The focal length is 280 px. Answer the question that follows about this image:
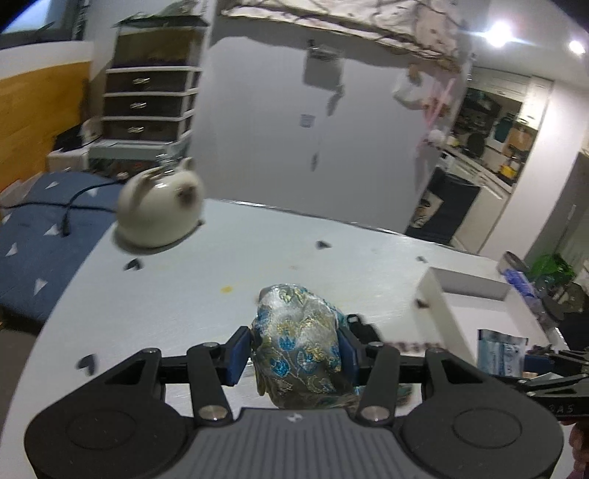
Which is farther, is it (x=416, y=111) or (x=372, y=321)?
(x=416, y=111)

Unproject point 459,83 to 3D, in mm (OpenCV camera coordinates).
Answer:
(758, -851, 869)

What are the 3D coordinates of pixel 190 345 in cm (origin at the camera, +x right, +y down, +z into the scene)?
(-12.7, 9.3, 31.0)

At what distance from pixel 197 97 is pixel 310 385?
117.1 centimetres

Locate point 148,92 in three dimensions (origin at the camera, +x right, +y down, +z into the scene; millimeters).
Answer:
(-496, -601, 692)

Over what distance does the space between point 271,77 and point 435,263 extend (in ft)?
2.982

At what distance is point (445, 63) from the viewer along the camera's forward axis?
2.566 feet

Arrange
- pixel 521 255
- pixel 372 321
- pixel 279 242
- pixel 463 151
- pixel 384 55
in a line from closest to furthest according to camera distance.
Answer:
pixel 372 321, pixel 279 242, pixel 384 55, pixel 521 255, pixel 463 151

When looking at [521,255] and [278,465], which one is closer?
[278,465]

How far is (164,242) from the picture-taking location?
16.63 inches

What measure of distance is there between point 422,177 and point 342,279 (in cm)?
102.7

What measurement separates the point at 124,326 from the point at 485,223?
2.519 m

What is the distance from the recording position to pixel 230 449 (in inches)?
1.87

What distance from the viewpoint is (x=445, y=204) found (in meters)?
1.351

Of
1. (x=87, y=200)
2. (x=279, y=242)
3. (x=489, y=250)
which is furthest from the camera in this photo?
(x=489, y=250)

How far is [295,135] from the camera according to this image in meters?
1.067

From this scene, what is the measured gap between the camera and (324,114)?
1011 millimetres

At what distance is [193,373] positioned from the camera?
81 mm

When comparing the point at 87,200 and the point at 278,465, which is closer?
the point at 278,465

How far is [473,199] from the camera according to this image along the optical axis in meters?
1.345

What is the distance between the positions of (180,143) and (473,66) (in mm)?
3102

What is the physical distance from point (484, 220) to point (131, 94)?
2.549 metres

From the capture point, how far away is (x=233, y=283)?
16.13 inches
